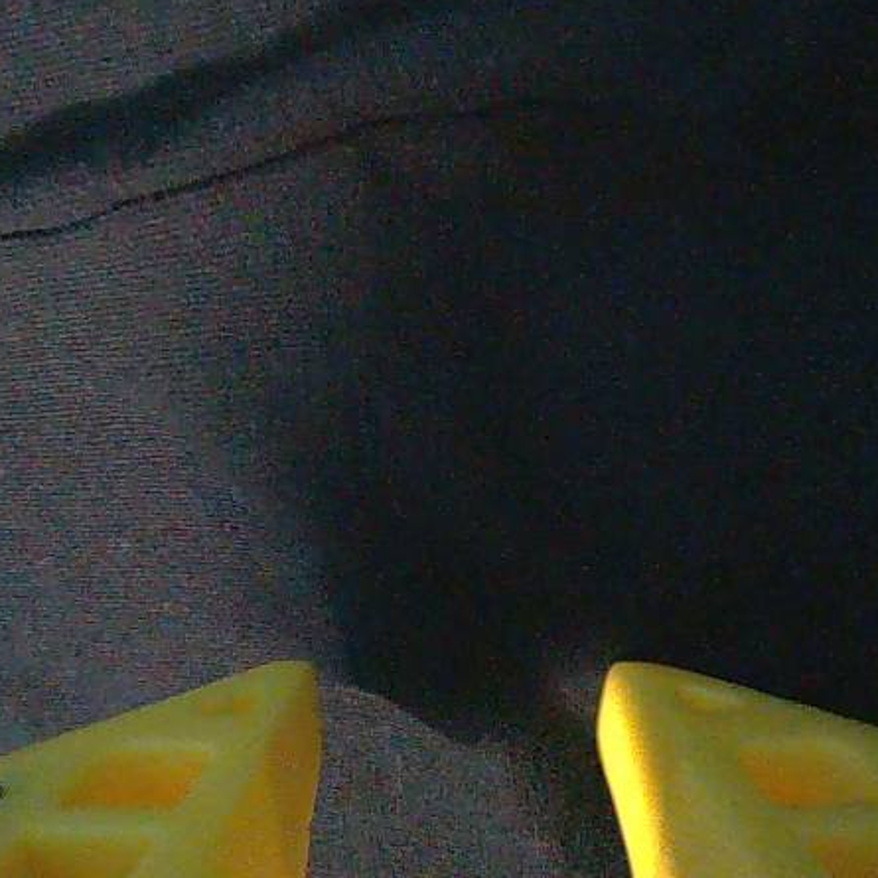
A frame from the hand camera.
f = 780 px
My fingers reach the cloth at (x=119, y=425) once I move 46 millimeters to the left, 25 millimeters up and 23 millimeters forward.
